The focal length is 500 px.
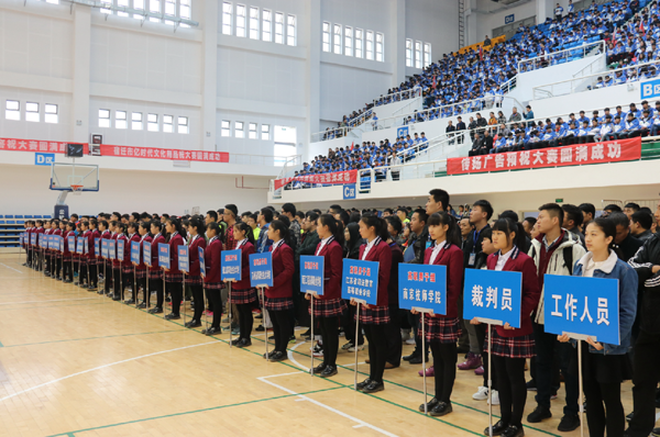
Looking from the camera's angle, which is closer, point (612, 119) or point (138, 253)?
point (138, 253)

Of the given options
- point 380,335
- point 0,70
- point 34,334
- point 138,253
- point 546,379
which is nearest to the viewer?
point 546,379

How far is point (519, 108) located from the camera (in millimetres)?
19938

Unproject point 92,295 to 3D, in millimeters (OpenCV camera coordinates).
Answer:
(-5387, 1762, 11461)

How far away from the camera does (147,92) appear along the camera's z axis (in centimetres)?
2527

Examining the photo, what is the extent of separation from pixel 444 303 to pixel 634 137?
1033 centimetres

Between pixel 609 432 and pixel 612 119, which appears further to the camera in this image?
pixel 612 119

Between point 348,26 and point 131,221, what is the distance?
77.1 feet

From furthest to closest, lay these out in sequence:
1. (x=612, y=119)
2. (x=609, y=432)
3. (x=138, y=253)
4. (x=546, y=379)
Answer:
(x=612, y=119)
(x=138, y=253)
(x=546, y=379)
(x=609, y=432)

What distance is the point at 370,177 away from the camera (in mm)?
19312

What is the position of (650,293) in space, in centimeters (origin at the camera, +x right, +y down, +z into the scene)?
(228, 53, 358)

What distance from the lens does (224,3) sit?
89.1 feet

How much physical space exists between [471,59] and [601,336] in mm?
26662

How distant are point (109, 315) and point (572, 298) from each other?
8202 millimetres

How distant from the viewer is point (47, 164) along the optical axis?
21906 mm

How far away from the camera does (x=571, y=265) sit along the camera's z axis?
4102 millimetres

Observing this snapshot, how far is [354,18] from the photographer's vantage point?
3094cm

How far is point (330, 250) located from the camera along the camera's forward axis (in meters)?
5.62

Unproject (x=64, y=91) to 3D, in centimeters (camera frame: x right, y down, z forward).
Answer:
(-1247, -596, 2367)

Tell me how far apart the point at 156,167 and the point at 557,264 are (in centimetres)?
2304

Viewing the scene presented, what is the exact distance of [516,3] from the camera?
33875mm

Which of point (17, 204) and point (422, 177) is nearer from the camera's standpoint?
point (422, 177)

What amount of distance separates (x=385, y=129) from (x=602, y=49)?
982 centimetres
